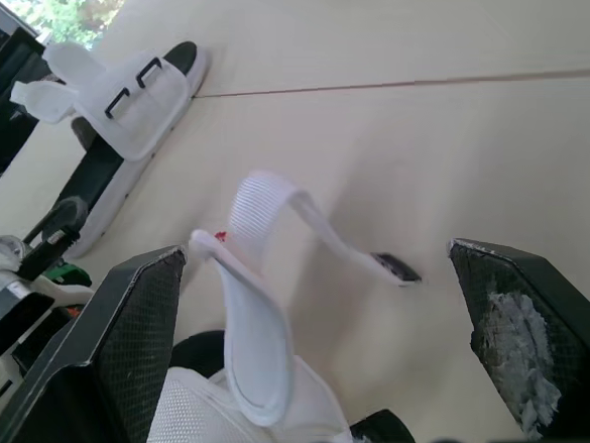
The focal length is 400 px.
Which one's nearer, point (396, 232) or point (274, 400)?
=> point (274, 400)
Which of these is closer to the viewer: point (465, 256) or point (120, 236)?
=> point (465, 256)
Could you check if point (582, 300) is closer to the camera than 3.3 centimeters? Yes or no?
=> no
What's the range from the camera to point (160, 282) in cm? A rough figure will do.
=> 8
